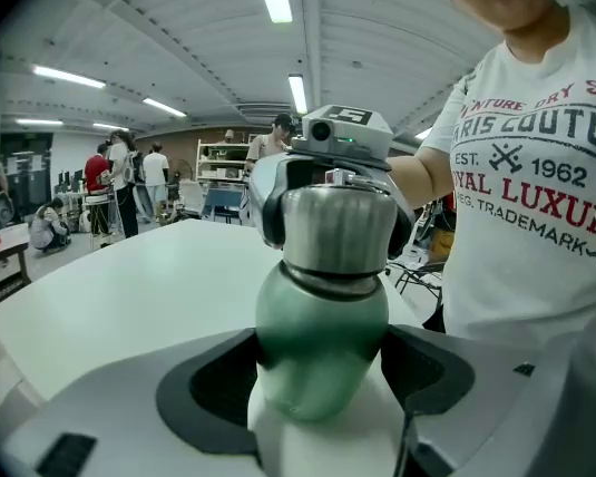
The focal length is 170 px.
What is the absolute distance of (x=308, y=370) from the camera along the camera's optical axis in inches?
3.15

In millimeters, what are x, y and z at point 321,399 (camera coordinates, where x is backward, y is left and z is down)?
(-86, -13, 110)

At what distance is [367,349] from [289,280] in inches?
2.37

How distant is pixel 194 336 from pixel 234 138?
4968 mm

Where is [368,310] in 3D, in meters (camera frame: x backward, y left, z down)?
(-0.074, -0.034, 0.036)

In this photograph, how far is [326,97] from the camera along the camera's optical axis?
2.83 metres

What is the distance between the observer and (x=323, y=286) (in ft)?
0.24

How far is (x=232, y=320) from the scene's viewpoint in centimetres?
17.5

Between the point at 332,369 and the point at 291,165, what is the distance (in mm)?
142

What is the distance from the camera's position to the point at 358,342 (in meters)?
0.07

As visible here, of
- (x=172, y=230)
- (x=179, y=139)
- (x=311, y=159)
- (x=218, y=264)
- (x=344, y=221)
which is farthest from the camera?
(x=179, y=139)

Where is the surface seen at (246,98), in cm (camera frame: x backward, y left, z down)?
(-315.0, 121.1, -312.1)

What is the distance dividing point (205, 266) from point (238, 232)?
21.2 cm

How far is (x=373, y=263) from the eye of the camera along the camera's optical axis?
7.2 centimetres

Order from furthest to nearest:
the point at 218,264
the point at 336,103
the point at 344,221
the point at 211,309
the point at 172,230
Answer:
1. the point at 336,103
2. the point at 172,230
3. the point at 218,264
4. the point at 211,309
5. the point at 344,221

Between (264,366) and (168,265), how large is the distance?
0.27 meters

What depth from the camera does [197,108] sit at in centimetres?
335.7

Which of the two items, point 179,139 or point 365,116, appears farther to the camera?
point 179,139

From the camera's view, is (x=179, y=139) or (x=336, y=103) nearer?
(x=336, y=103)

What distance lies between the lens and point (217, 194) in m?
2.47

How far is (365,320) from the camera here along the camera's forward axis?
2.90 inches

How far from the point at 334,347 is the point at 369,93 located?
3.71 meters
